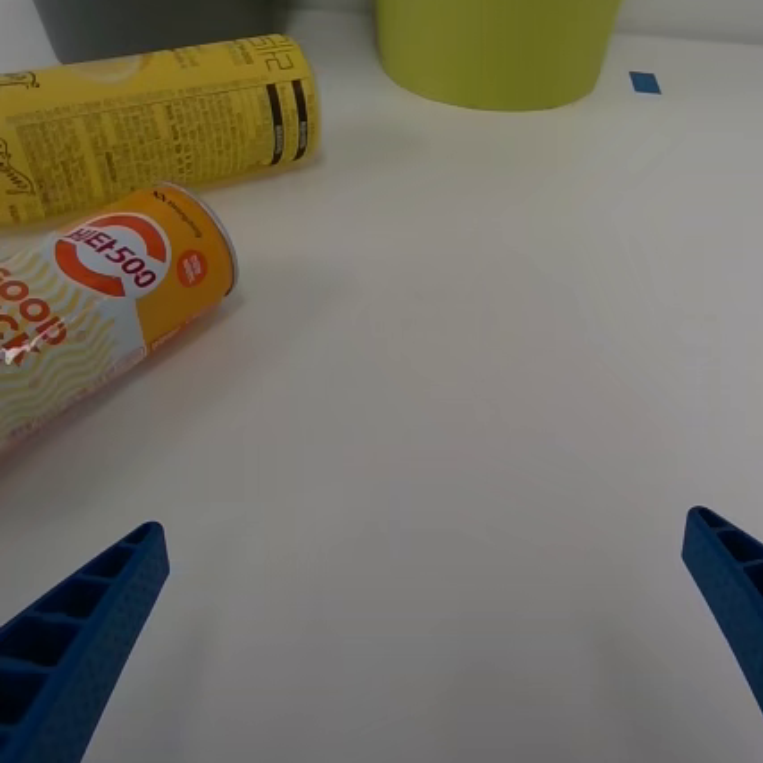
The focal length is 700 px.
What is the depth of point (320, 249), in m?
0.329
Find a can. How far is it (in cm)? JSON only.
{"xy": [75, 313], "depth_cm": 22.0}
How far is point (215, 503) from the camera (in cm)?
22.3
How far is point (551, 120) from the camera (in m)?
0.447
